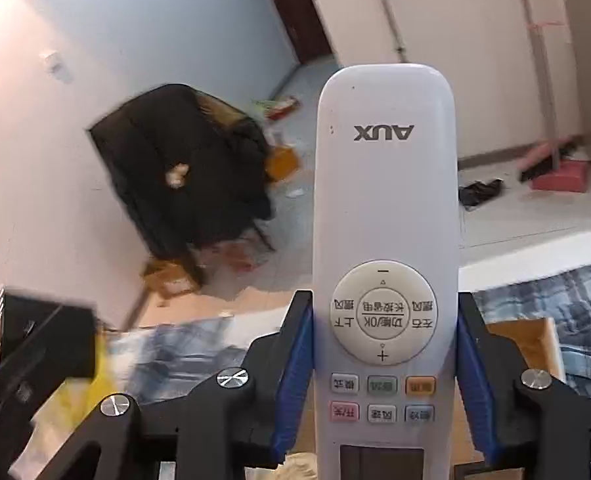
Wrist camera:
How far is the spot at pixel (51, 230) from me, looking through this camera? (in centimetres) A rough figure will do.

161 cm

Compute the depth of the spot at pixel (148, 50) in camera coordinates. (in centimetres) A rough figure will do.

225 cm

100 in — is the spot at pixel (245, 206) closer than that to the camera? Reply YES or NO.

YES

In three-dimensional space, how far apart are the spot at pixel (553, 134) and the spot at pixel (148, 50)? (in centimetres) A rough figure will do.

232 cm

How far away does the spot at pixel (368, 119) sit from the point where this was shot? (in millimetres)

107 mm

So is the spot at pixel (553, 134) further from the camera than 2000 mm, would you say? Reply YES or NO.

NO

